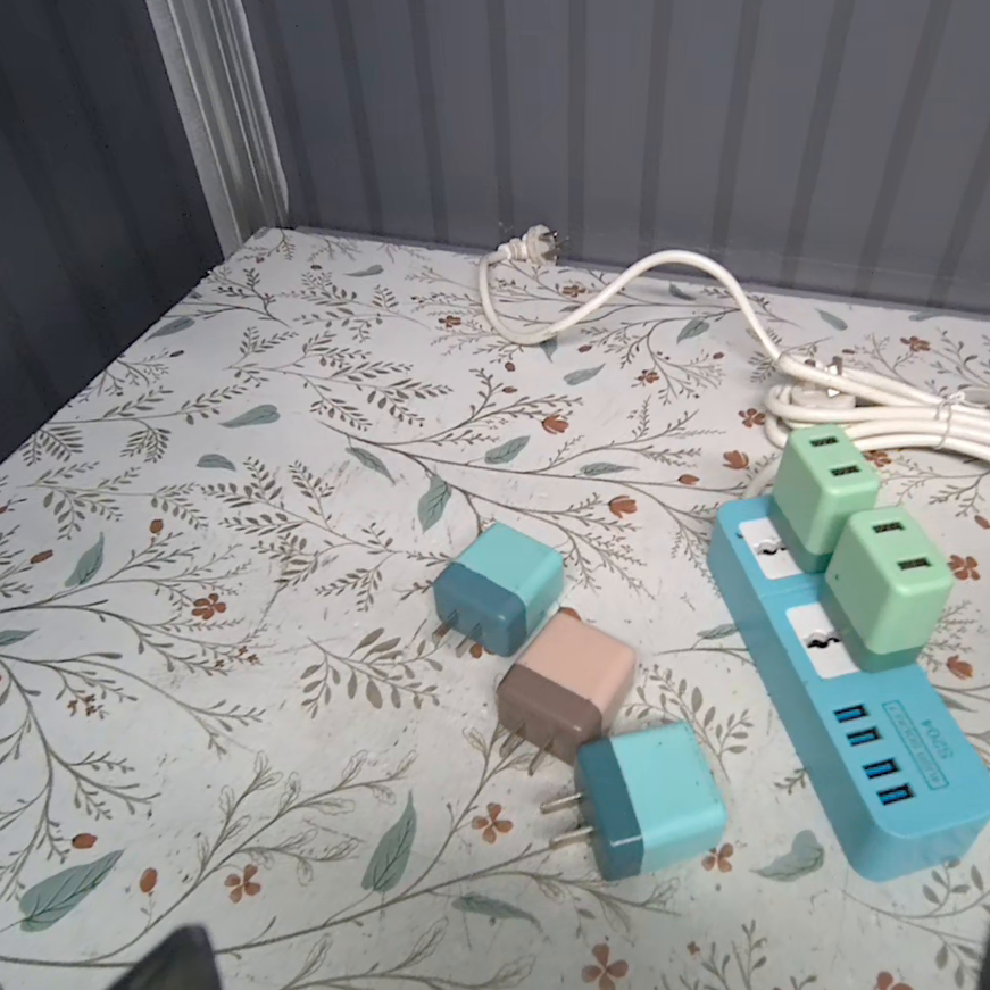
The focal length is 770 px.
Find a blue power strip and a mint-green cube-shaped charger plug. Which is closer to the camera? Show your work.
Blue power strip: pixel (887, 755), depth ≈ 27.5 cm
Mint-green cube-shaped charger plug: pixel (826, 485), depth ≈ 30.3 cm
Depths: 27.5 < 30.3
Closer: blue power strip
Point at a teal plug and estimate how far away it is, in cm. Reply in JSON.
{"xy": [651, 807], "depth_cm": 26.3}
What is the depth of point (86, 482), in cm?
40.2
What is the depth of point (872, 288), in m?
0.591
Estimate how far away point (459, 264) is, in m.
0.575
